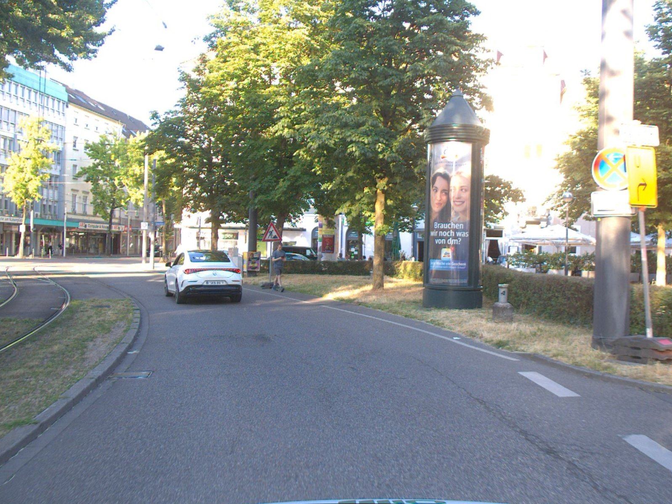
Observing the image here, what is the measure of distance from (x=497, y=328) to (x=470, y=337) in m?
0.56

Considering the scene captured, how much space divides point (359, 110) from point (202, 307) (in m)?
7.02

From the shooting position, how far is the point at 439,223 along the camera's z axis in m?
17.0

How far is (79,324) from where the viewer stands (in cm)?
1362

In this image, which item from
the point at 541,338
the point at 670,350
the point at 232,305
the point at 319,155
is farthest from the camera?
the point at 319,155

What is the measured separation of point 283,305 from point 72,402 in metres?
12.3

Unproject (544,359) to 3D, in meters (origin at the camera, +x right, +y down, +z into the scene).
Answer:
(2.87, 1.41, 9.25)

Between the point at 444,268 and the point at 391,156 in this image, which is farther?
the point at 391,156

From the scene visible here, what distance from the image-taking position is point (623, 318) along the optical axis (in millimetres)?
11420

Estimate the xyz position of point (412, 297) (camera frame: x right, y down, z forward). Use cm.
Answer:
(225, 127, 1997)

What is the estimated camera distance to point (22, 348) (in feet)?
34.1

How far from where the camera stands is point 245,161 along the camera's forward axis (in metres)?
31.3

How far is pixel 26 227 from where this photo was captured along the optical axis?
6886 cm

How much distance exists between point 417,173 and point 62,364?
13.0 meters

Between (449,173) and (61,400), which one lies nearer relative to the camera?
(61,400)

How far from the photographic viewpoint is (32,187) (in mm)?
69324

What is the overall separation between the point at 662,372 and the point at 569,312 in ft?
18.6

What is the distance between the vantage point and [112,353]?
987 centimetres

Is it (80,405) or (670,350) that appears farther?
(670,350)

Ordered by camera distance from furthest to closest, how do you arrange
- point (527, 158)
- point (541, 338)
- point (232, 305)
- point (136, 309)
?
point (527, 158), point (232, 305), point (136, 309), point (541, 338)

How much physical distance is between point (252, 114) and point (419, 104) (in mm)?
11673

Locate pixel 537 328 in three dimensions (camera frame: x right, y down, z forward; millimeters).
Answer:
(3523, 1266, 11749)

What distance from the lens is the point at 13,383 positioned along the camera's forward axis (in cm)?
779
